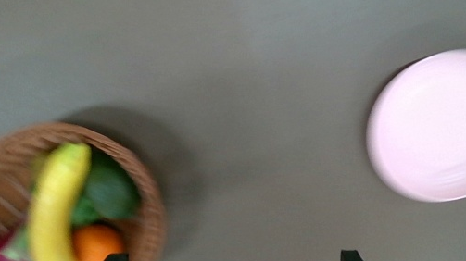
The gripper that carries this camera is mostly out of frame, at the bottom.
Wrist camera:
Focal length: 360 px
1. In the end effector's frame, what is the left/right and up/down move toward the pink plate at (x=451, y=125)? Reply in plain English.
Before approaching the pink plate at (x=451, y=125), the arm must first move 269 mm to the right and 26 mm up.
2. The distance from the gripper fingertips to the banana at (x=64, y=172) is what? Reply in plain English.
Distance from the fingertips to the banana at (x=64, y=172): 327 mm.
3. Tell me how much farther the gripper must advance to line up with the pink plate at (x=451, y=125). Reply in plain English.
Moving straight along its axis, the tool tip reaches the level of the pink plate at (x=451, y=125) after 311 mm.
